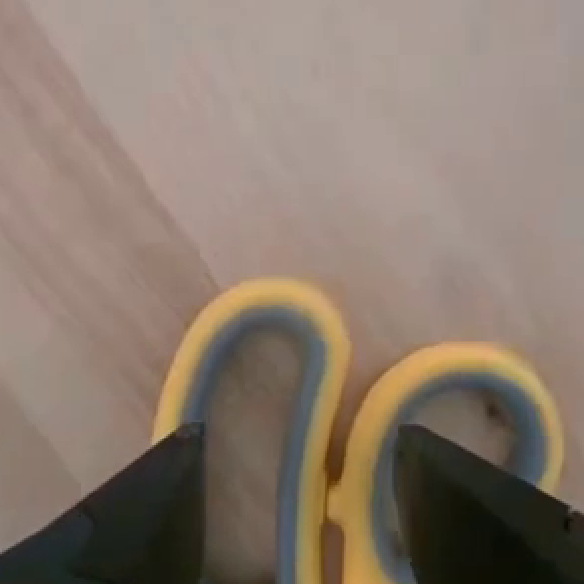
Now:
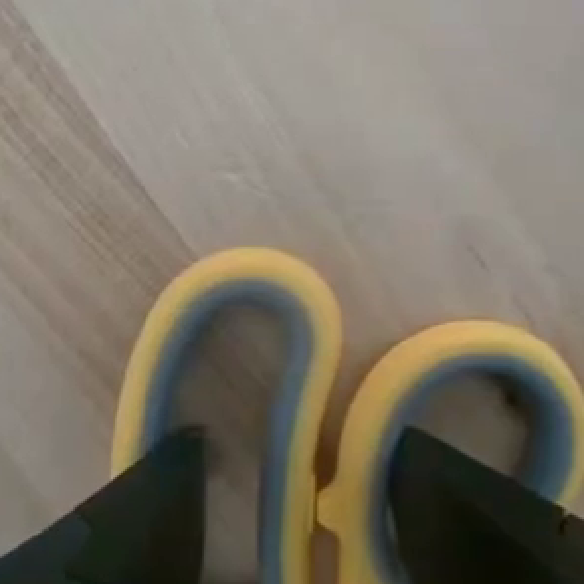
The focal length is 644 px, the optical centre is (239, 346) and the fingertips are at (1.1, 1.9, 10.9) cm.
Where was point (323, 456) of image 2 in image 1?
[332, 459]
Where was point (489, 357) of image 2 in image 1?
[475, 373]
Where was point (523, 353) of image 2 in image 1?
[504, 370]
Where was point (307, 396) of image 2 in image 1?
[319, 407]
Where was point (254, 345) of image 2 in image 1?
[274, 365]
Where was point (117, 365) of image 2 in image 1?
[153, 380]
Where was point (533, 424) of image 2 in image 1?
[513, 431]
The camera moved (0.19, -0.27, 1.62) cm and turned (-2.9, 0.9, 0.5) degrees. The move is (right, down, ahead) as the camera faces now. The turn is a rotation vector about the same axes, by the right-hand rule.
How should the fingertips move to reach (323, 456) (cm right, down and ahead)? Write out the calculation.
Same point in image 1: (332, 459)
Lens distortion: small
Corrected for the turn = (332, 459) rotated by (2.9, -0.9, -0.5) degrees = (322, 425)
Shift in y = 425 - 456 = -31 px
Pixels from centre = 425 - 346 = 79 px
Depth = (focal length · move down - pixels from centre · move ahead) / shift = (644 · (-0.27) - 79 · 1.62) / (-31) = (-173.88 - 127.98) / (-31) = -301.86 / (-31) = 9.7 cm
Right of the camera = (x - centre x) · depth / focal length = (323 - 239) · 9.7 / 644 = 1.3 cm
Down from the camera = (y - centre y) · depth / focal length = (456 - 346) · 9.7 / 644 = 1.7 cm
From the fingertips = (right, down, depth) - fingertips = (1.3, 1.7, 9.7) - (1.1, 1.9, 10.9) = (0.2, -0.2, -1.2) cm
Between the fingers? yes
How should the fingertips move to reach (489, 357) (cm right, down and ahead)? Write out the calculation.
Same point in image 1: (475, 373)
Lens distortion: small
Corrected for the turn = (475, 373) rotated by (2.9, -0.9, -0.5) degrees = (463, 338)
Shift in x = 463 - 489 = -26 px
Pixels from centre = 463 - 239 = 224 px
Depth = (focal length · move right - pixels from centre · move ahead) / shift = (644 · 0.19 - 224 · 1.62) / (-26) = (122.36 - 362.88) / (-26) = -240.52 / (-26) = 9.3 cm
Right of the camera = (x - centre x) · depth / focal length = (489 - 239) · 9.3 / 644 = 3.6 cm
Down from the camera = (y - centre y) · depth / focal length = (357 - 346) · 9.3 / 644 = 0.2 cm
From the fingertips = (right, down, depth) - fingertips = (3.6, 0.2, 9.3) - (1.1, 1.9, 10.9) = (2.5, -1.7, -1.6) cm
Between the fingers? no
